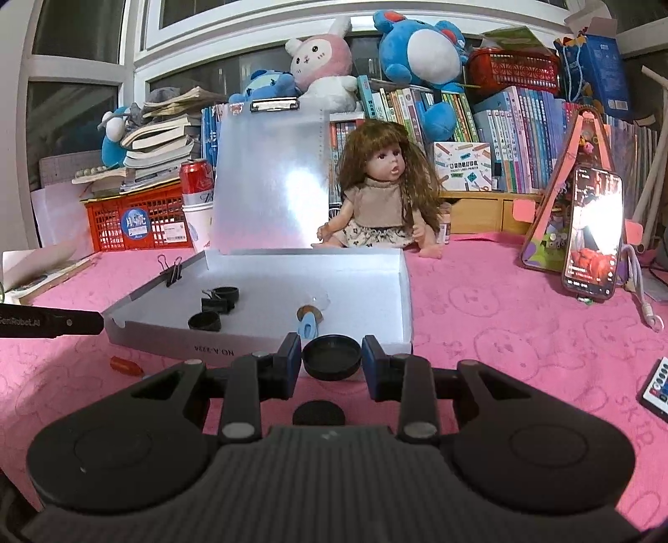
the depth at the spot at column 487, row 259? (in inches)
17.9
Determine whether the spot at column 185, row 359 is positioned farther from the camera than the spot at column 395, row 119. Return a boolean.
false
How far away does the spot at column 176, row 68 sit from the point where this was shot? (in inches)
29.1
How much distance lies between the spot at column 194, row 390 and the spot at column 235, row 156, point to point? (in inches)
22.9
How far is the spot at column 235, row 156 from me, looking through this camera? (in inches)
22.6
Compute the depth of the spot at column 194, row 390 in camera coordinates. (in inches)
2.8
Range to the spot at column 492, row 198? (in inches)
21.4
I'd like to know the distance between the spot at column 487, row 259 and the spot at column 185, row 359. (in inches)
17.4
